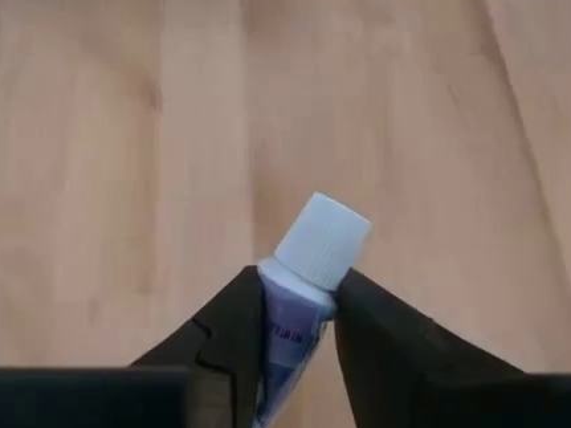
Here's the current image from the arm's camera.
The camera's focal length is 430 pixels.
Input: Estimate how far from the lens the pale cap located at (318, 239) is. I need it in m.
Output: 0.097m.
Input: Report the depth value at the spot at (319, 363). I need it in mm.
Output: 181mm.
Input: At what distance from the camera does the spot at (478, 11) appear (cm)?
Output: 24.3cm.
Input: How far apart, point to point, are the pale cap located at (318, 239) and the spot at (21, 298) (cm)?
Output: 15.9cm.
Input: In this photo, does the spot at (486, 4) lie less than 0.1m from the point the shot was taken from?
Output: No.
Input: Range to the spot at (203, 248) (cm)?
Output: 19.7cm.
